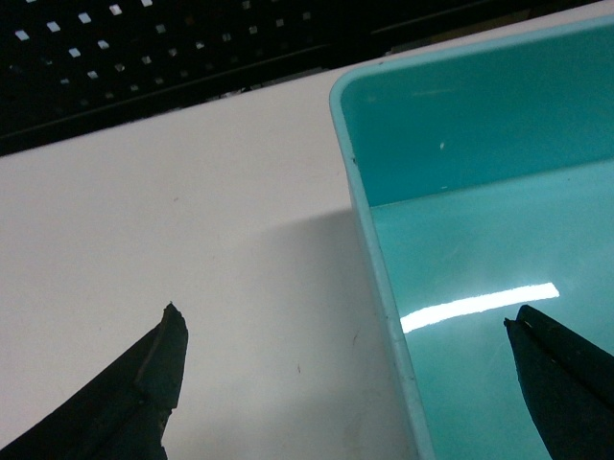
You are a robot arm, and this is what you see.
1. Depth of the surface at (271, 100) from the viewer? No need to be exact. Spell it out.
thirty centimetres
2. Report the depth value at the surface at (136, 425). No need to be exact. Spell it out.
eight centimetres
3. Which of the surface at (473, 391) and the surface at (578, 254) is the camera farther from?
the surface at (578, 254)
